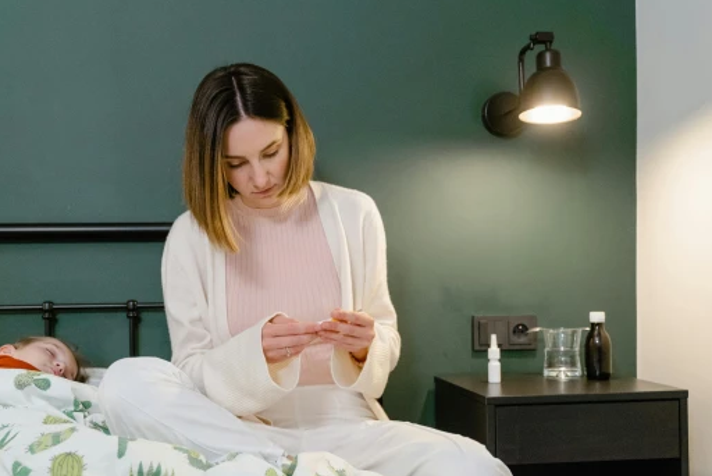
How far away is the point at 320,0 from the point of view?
2054mm

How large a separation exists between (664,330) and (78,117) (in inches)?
59.0

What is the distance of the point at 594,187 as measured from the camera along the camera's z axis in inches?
84.2

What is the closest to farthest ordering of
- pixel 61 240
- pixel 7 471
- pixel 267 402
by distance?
1. pixel 7 471
2. pixel 267 402
3. pixel 61 240

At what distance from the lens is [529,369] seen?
6.79 feet

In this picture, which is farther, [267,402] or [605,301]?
[605,301]

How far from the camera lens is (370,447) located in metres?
1.50

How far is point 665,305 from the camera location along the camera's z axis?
2.00 m

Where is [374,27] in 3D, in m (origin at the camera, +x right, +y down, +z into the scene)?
(0.05, -0.53, 2.08)

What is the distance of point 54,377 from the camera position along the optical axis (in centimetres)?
147

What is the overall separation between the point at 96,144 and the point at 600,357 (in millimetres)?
1279

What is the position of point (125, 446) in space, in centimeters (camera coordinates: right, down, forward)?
(-30, 27, 105)

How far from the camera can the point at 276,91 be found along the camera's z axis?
65.6 inches

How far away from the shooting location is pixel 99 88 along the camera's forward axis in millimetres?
1944

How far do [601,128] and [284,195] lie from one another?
0.91 m

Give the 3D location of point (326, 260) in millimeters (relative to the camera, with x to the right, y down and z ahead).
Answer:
(-66, 51, 1795)

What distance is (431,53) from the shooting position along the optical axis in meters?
2.09

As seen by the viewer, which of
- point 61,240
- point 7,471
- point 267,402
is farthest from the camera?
point 61,240

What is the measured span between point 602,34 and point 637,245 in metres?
0.55

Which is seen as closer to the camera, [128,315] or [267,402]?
[267,402]

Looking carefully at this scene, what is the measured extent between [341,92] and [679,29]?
80cm

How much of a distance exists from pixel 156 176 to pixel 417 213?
649 mm

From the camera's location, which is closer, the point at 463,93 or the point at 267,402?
the point at 267,402
